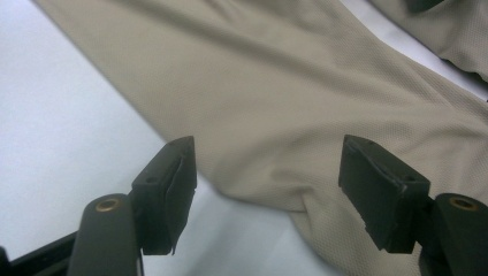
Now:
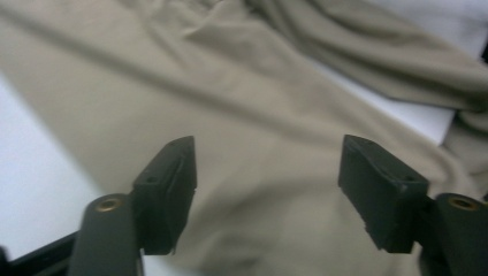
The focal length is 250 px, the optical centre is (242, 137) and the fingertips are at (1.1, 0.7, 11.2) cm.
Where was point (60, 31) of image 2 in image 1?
out of view
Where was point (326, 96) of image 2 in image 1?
[369, 50]
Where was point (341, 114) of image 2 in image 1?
[384, 67]
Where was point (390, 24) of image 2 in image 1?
out of view
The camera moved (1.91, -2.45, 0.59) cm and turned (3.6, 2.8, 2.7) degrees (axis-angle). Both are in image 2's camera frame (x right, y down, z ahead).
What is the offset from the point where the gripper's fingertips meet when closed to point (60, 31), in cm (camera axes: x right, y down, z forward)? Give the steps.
Same point in image 1: out of view, so can't triangulate
Depth ≈ 20.4 cm
Right of the camera ≈ -15.1 cm
Down from the camera ≈ -8.8 cm
From the fingertips = (right, down, depth) - fingertips = (-15.1, -8.8, 20.4) - (1.1, 0.7, 11.2) = (-16.2, -9.5, 9.2) cm
Would the fingertips close on that exact spot? no
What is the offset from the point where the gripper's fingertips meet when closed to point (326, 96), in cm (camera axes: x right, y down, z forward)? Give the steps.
Same point in image 1: (369, 50)
Lens distortion: small
Without the rotation = (369, 50) rotated by (-3.6, -2.8, -2.7) degrees = (348, 64)
Disparity in y = 64 - 96 = -32 px
Pixels from centre = 64 - 137 = -73 px
Depth = (focal length × move down - pixels from centre × move ahead) / disparity = (250 × (-2.45) - (-73) × 0.59) / (-32) = (-612.5 - (-43.07)) / (-32) = -569.43 / (-32) = 17.8 cm
Right of the camera = (x - centre x) × depth / focal length = (326 - 242) × 17.8 / 250 = 6.0 cm
Down from the camera = (y - centre y) × depth / focal length = (96 - 137) × 17.8 / 250 = -2.9 cm
From the fingertips = (right, down, depth) - fingertips = (6.0, -2.9, 17.8) - (1.1, 0.7, 11.2) = (4.9, -3.6, 6.6) cm
Would the fingertips close on that exact spot? no
